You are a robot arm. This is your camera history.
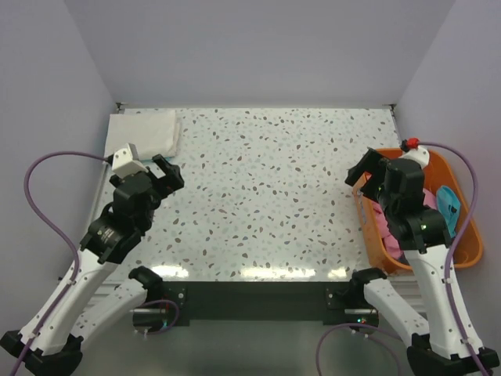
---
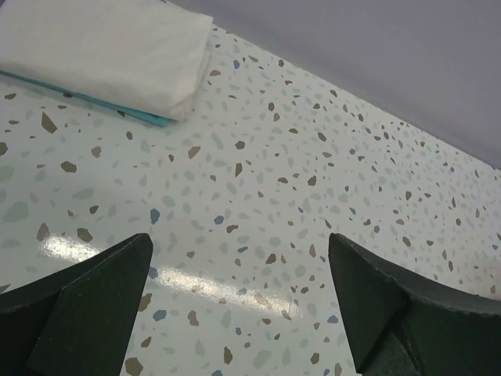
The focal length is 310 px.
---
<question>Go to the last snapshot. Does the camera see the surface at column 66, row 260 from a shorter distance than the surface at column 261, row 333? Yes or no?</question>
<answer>Yes</answer>
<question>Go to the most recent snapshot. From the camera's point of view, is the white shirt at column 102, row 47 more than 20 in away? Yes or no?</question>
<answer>No</answer>
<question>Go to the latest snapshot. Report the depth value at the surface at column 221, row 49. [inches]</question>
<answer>Maybe 22.3 in.</answer>
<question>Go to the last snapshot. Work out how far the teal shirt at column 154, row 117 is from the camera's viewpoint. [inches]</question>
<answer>It's roughly 17.4 in from the lens.</answer>
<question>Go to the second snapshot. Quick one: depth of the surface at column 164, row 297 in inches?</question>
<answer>Somewhere near 14.6 in.</answer>
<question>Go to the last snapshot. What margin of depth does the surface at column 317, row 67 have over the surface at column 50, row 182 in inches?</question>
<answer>That's about 11.0 in.</answer>
